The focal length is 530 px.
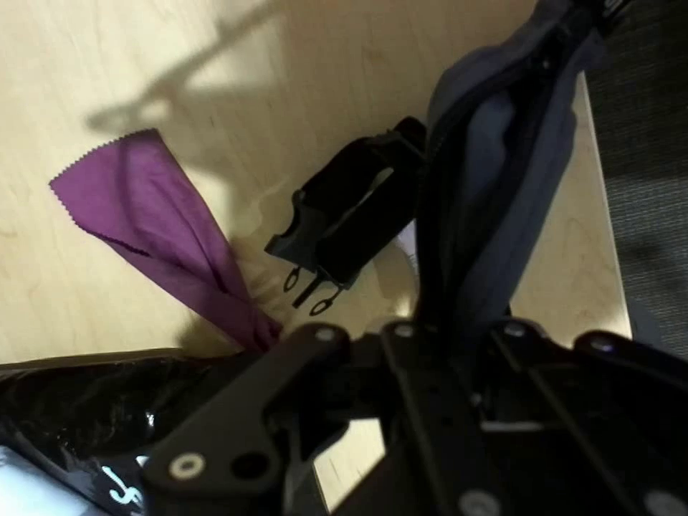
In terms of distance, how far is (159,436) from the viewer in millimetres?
348

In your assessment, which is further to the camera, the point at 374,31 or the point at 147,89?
the point at 147,89

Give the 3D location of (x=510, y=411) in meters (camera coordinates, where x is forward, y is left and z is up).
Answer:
(0.121, -0.038, -0.036)

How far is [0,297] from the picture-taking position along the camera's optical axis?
0.386m

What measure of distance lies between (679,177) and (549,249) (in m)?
0.857

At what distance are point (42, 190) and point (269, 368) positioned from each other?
0.303 meters

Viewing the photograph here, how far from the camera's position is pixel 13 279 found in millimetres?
377

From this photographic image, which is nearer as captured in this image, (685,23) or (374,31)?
(374,31)

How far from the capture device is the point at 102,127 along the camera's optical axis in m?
0.322

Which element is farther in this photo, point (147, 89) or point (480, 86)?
point (147, 89)

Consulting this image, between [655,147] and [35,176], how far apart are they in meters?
0.999

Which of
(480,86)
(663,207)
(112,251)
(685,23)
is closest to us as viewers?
(480,86)

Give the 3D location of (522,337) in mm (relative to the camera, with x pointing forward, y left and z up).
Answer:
(126, -43, -19)

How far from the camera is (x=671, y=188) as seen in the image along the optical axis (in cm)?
97.9

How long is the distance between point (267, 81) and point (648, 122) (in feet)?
2.935

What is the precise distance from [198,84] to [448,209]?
217 mm

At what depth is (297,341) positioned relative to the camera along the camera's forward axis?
4.85 inches

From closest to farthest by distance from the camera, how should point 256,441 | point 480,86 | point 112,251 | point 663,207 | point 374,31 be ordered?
point 256,441
point 480,86
point 374,31
point 112,251
point 663,207

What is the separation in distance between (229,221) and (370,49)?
0.432 feet

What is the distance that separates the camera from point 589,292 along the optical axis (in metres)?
0.298

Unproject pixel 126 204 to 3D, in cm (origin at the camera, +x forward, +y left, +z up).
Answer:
(33.0, 13.5, 3.3)

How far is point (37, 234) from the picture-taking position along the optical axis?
1.179 feet

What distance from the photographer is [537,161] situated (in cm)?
12.6
